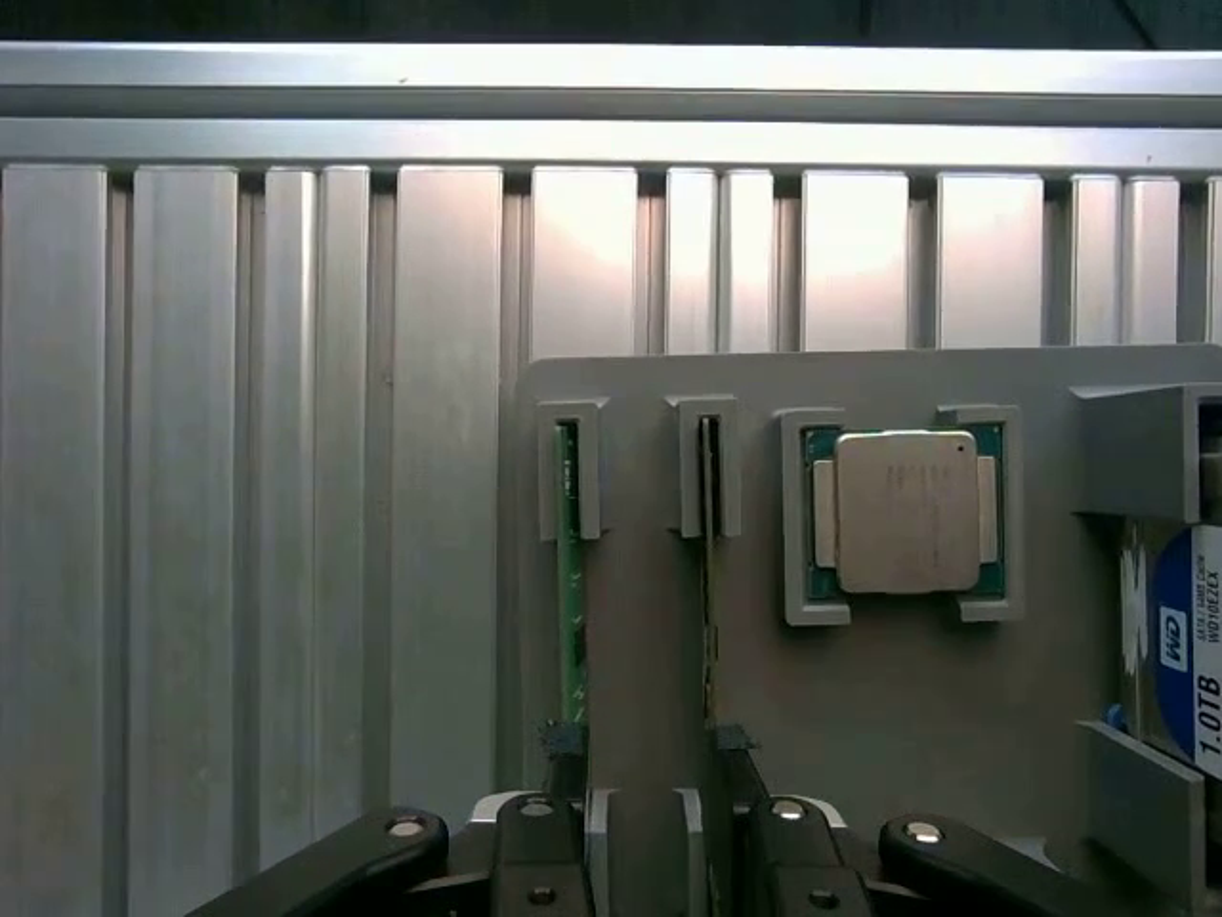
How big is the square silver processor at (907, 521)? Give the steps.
Real span ≈ 4.3 cm
Edge pixels: (907, 432), (907, 593)
Span in pixels = 593 - 432 = 161 px
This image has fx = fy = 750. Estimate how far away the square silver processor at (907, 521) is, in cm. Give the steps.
Distance from the camera = focal length * real span / span in pixels = 750 * 4.3 / 161 = 20.0 cm
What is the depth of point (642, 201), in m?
0.224
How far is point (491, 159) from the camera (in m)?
0.222
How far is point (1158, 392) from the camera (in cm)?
18.3
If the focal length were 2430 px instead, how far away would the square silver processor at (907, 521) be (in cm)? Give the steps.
Distance from the camera = focal length * real span / span in pixels = 2430 * 4.3 / 161 = 64.9 cm
